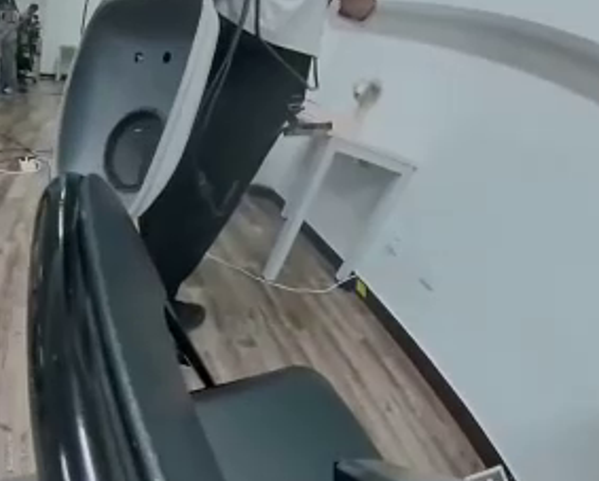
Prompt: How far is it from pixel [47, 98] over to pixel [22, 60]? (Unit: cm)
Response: 142.0 cm

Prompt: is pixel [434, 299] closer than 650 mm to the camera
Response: no

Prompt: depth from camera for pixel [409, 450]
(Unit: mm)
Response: 1059 mm

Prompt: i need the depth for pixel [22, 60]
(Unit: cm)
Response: 407.1 cm

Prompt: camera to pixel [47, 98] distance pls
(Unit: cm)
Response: 383.3 cm

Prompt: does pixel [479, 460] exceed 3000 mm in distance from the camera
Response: no

